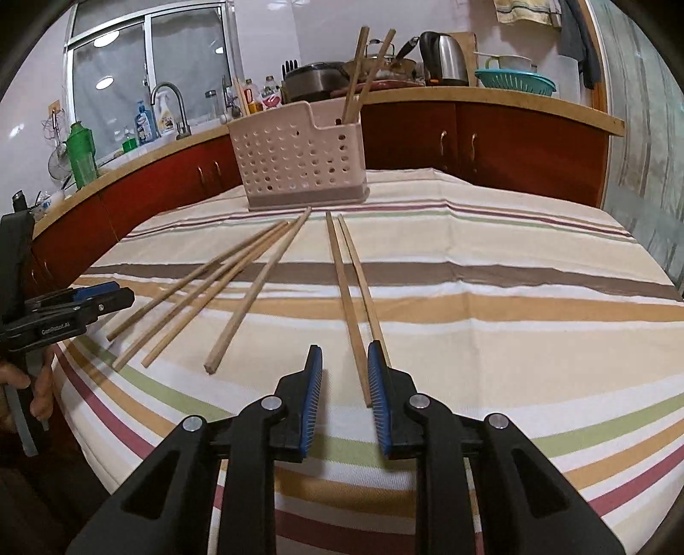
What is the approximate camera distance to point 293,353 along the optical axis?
148 mm

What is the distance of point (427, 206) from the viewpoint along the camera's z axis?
287mm

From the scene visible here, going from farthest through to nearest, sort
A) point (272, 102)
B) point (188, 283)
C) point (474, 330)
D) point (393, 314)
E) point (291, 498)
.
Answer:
1. point (272, 102)
2. point (188, 283)
3. point (393, 314)
4. point (474, 330)
5. point (291, 498)

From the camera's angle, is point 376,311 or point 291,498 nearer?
point 291,498

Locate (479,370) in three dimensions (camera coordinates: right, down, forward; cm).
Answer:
(7.1, 4.3, 11.8)

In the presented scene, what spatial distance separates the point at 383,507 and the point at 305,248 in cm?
21.8

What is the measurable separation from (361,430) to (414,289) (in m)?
0.104

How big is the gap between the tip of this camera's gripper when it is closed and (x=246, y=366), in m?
0.061

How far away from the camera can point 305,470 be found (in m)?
0.092

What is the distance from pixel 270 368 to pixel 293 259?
117 millimetres

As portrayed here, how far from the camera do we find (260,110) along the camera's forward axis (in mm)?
1078

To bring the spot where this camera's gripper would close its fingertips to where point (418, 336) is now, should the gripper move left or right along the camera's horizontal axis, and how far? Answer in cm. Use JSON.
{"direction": "right", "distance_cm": 4.2}

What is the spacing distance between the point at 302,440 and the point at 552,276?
0.213 m

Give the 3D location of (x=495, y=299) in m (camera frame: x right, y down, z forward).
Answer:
(0.102, 0.008, 0.154)

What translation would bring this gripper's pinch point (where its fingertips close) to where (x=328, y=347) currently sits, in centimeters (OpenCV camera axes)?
(-1.0, -0.2, 1.9)

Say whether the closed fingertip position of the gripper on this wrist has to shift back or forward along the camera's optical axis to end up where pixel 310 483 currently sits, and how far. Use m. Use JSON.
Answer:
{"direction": "back", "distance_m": 0.042}

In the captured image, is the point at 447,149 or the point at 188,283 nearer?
the point at 188,283

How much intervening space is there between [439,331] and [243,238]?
243mm

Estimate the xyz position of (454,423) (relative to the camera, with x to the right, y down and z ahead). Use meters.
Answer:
(0.032, 0.039, 0.063)

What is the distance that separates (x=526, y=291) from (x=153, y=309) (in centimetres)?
31.8

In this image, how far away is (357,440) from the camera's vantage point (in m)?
0.102

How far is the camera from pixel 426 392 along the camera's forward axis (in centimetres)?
11.5

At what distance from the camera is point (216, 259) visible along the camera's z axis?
10.02 inches

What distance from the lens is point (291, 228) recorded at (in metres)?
0.290

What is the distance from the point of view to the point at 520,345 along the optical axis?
12.3cm

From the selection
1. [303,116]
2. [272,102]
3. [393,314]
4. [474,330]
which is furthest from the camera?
[272,102]

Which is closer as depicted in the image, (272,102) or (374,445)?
(374,445)
